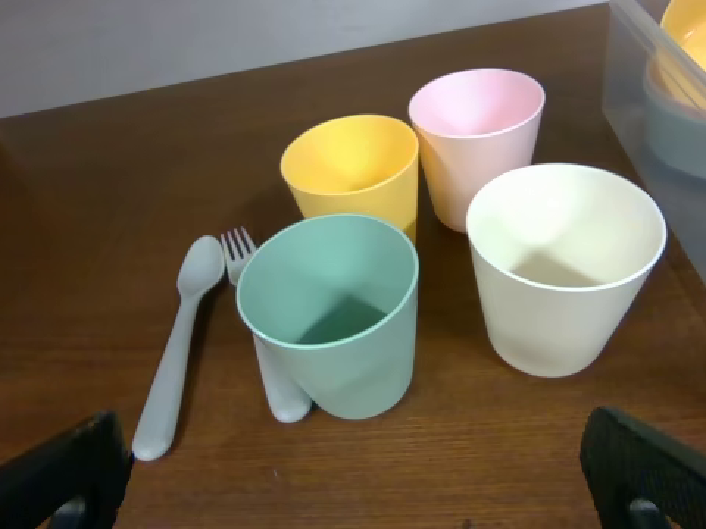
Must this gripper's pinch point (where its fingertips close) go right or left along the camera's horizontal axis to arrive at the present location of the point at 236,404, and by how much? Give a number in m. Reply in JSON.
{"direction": "left", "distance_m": 0.065}

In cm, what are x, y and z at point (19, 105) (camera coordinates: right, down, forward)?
(-44.0, -21.1, 63.2)

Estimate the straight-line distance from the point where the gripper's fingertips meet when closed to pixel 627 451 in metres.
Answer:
0.05

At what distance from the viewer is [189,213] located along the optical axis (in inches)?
15.71

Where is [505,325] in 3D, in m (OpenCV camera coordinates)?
(0.068, 0.027, 0.213)

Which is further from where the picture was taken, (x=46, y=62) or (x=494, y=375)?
(x=46, y=62)

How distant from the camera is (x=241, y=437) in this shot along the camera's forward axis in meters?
0.25

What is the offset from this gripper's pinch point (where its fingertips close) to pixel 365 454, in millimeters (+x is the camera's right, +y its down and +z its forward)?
(5, 58, 135)

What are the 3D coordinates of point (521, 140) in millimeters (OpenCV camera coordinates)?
(92, -68, 258)

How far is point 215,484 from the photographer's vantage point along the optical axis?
0.24 m

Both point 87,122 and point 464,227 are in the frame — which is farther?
point 87,122

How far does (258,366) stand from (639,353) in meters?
0.20

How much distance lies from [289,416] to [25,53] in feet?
1.97

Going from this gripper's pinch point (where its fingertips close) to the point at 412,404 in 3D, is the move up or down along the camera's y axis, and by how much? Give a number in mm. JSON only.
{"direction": "down", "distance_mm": 38}

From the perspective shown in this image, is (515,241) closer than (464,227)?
Yes

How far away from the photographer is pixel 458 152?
259 mm

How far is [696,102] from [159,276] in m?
0.35

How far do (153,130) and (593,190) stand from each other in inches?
18.32

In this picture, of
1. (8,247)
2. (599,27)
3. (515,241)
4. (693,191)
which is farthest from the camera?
(599,27)

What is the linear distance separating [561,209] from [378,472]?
0.15 meters

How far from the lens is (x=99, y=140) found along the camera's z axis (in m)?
0.53

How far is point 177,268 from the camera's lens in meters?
0.35

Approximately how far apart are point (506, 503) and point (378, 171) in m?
0.19

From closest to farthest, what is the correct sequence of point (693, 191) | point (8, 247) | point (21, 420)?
point (693, 191), point (21, 420), point (8, 247)

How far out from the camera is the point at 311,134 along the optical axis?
28.3 cm

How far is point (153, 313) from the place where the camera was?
32.6 cm

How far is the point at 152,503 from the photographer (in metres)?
0.23
